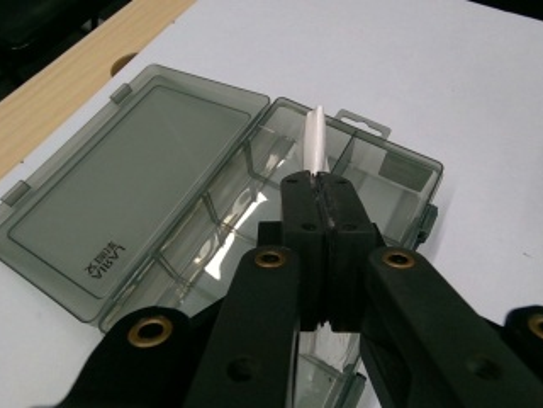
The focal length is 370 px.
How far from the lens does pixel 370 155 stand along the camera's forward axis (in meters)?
0.270

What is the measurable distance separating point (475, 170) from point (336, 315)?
25.6 centimetres

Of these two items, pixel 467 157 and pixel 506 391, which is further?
pixel 467 157

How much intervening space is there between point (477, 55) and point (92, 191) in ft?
1.224

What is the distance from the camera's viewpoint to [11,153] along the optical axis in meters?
0.333

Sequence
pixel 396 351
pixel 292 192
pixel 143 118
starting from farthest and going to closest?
1. pixel 143 118
2. pixel 292 192
3. pixel 396 351

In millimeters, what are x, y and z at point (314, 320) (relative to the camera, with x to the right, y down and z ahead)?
(10, 27, 85)

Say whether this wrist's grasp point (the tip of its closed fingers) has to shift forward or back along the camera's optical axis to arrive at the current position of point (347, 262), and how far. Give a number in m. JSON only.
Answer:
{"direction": "back", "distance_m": 0.029}

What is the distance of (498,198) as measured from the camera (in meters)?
0.273

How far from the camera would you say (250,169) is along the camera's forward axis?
283mm

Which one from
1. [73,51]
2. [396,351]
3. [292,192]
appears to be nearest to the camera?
[396,351]

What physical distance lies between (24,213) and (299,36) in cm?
29.0

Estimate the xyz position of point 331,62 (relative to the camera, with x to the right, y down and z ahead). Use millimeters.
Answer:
(59, -137, 354)

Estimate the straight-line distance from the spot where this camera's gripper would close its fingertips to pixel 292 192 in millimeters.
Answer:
12

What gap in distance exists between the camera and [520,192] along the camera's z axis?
10.81 inches

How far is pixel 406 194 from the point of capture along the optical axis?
0.277m

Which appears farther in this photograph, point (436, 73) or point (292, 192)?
point (436, 73)

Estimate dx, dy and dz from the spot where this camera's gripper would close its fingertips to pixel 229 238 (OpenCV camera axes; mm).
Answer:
(-45, 23, 153)

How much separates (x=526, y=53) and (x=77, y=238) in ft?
1.432

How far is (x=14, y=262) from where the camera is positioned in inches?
9.91

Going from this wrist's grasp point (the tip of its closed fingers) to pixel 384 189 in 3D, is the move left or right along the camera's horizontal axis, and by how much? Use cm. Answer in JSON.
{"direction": "right", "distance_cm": 7.2}

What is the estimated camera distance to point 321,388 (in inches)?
8.45

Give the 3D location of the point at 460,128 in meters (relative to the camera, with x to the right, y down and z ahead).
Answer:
(0.163, -0.065, 0.308)

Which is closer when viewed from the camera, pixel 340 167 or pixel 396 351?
pixel 396 351

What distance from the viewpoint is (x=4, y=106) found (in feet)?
1.199

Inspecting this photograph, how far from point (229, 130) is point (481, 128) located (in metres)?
0.214

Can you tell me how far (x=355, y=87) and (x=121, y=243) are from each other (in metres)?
0.238
